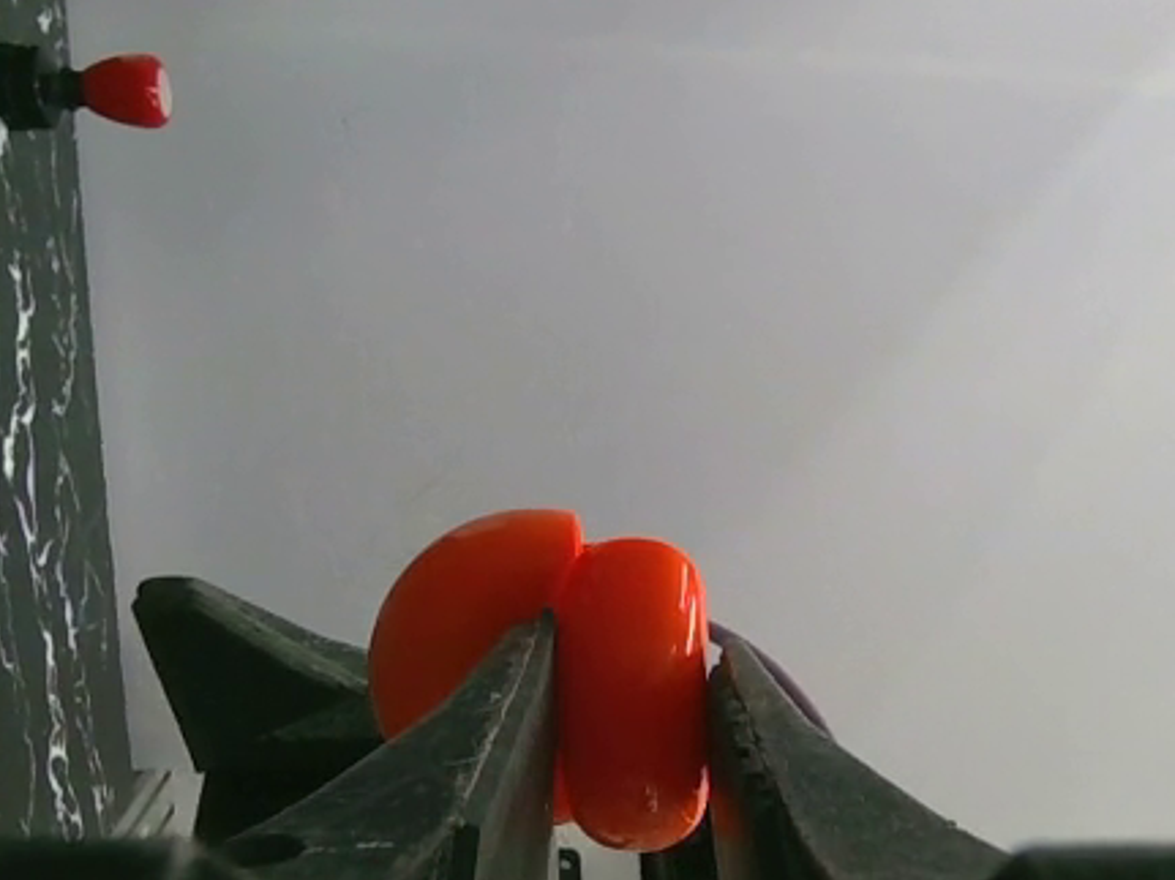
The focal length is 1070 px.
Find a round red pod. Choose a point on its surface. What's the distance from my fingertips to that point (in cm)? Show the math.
Where the fingertips would meet: pixel (629, 653), depth ≈ 14.9 cm
Round red pod: pixel (628, 657), depth ≈ 13.6 cm
Forward = object depth - fingertip depth = 13.6 - 14.9 = -1.3 cm
Right of the fingertips ≈ 0.0 cm
Down from the fingertips ≈ -0.1 cm
Distance = √(forward² + right² + down²) = √((-1.3)² + 0.0² + (-0.1)²) = 1.3 cm
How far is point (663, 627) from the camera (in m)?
0.138
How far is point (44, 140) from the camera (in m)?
0.579
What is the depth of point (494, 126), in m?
0.710
